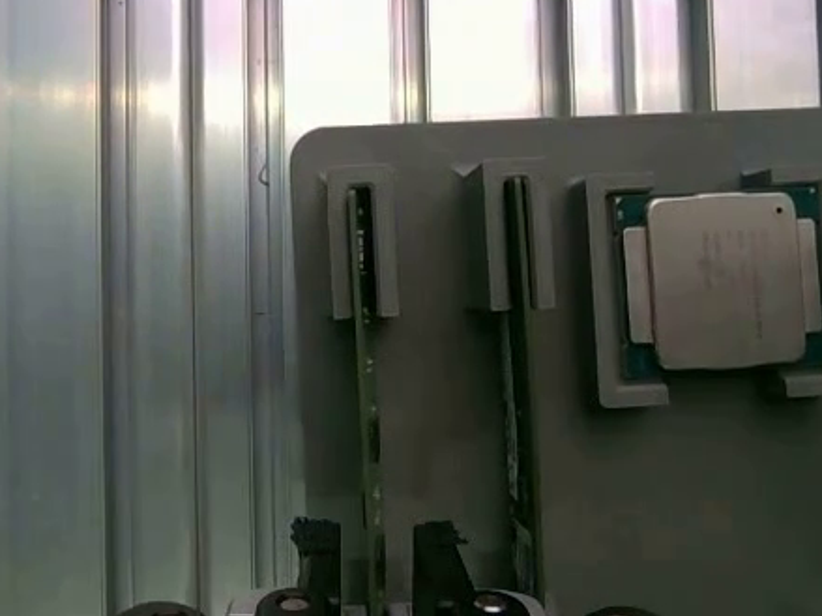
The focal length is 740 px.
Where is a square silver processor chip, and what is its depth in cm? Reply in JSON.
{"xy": [723, 251], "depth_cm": 17.9}
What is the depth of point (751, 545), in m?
0.190
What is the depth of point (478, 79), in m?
0.200
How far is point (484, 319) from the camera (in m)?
0.189
